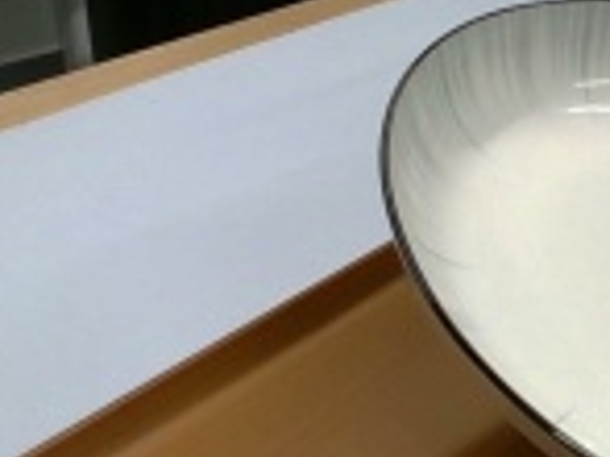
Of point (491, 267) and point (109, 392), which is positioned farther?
point (109, 392)

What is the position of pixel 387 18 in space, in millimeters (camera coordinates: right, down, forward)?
(58, -149, 655)

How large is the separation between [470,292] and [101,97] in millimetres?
365

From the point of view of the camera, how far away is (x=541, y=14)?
0.901ft

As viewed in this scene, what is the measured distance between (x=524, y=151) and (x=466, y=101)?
0.024m

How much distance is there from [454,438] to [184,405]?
8.2 centimetres

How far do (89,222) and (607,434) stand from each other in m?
0.247

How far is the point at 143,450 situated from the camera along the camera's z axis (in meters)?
0.257

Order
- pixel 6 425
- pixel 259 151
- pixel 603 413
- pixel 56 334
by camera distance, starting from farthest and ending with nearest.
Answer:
pixel 259 151 > pixel 56 334 > pixel 6 425 > pixel 603 413

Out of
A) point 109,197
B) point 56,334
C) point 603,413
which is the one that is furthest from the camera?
point 109,197

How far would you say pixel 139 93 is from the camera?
1.682ft

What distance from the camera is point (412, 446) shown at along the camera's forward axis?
26.2 cm

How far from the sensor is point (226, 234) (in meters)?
0.372

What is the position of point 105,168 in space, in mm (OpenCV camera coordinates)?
(-95, -28, 426)

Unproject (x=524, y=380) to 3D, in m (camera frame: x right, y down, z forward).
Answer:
(0.049, 0.034, 0.202)

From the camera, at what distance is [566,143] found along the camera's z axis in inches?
10.65

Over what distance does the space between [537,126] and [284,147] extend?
0.196 meters

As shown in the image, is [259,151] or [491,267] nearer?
[491,267]

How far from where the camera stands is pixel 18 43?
153.3cm

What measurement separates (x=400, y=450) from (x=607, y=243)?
0.082 meters

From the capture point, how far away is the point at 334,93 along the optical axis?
1.695 ft

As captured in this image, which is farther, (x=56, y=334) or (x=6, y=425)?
(x=56, y=334)

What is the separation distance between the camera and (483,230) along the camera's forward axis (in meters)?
0.238
